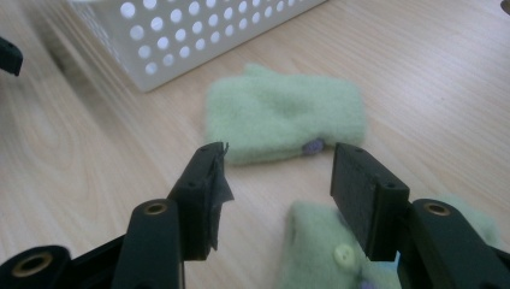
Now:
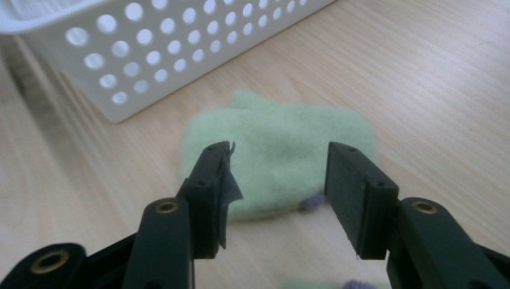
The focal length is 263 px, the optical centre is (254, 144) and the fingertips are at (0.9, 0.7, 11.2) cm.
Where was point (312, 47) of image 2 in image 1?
[309, 35]
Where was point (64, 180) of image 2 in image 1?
[103, 135]
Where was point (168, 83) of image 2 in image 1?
[190, 60]
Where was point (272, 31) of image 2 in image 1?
[276, 22]
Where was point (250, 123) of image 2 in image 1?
[261, 86]
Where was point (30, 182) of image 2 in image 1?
[74, 137]
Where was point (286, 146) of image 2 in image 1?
[291, 103]
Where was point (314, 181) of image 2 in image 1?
[314, 129]
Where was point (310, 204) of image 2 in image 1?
[311, 148]
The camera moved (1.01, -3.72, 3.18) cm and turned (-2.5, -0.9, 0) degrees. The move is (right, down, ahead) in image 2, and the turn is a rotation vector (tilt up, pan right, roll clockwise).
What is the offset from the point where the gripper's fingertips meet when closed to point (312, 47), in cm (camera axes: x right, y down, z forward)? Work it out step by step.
Same point in image 1: (309, 35)
Lens distortion: small
With the camera's turn undone = (309, 35) rotated by (2.5, 0.9, 0) degrees = (314, 21)
Shift in y = 21 − 47 = -26 px
Pixels from centre = 21 − 144 = -123 px
Depth = (focal length × move down − pixels from centre × move ahead) ÷ shift = (263 × (-3.72) − (-123) × 3.18) ÷ (-26) = (-978.36 − (-391.14)) ÷ (-26) = -587.22 ÷ (-26) = 22.6 cm
Right of the camera = (x − centre x) × depth ÷ focal length = (312 − 254) × 22.6 ÷ 263 = 5.0 cm
Down from the camera = (y − centre y) × depth ÷ focal length = (47 − 144) × 22.6 ÷ 263 = -8.3 cm
Offset = (right, down, depth) − fingertips = (5.0, -8.3, 22.6) − (0.9, 0.7, 11.2) = (4.1, -9.0, 11.4) cm
Is that point where the fingertips would close? no
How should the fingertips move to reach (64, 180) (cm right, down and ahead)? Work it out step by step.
Same point in image 1: (103, 135)
Lens distortion: small
With the camera's turn undone = (103, 135) rotated by (2.5, 0.9, 0) degrees = (108, 124)
Shift in y = 124 − 180 = -56 px
Pixels from centre = 124 − 144 = -20 px
Depth = (focal length × move down − pixels from centre × move ahead) ÷ shift = (263 × (-3.72) − (-20) × 3.18) ÷ (-56) = (-978.36 − (-63.6)) ÷ (-56) = -914.76 ÷ (-56) = 16.3 cm
Right of the camera = (x − centre x) × depth ÷ focal length = (64 − 254) × 16.3 ÷ 263 = -11.8 cm
Down from the camera = (y − centre y) × depth ÷ focal length = (180 − 144) × 16.3 ÷ 263 = 2.2 cm
Offset = (right, down, depth) − fingertips = (-11.8, 2.2, 16.3) − (0.9, 0.7, 11.2) = (-12.7, 1.5, 5.1) cm
Is that point where the fingertips would close? no
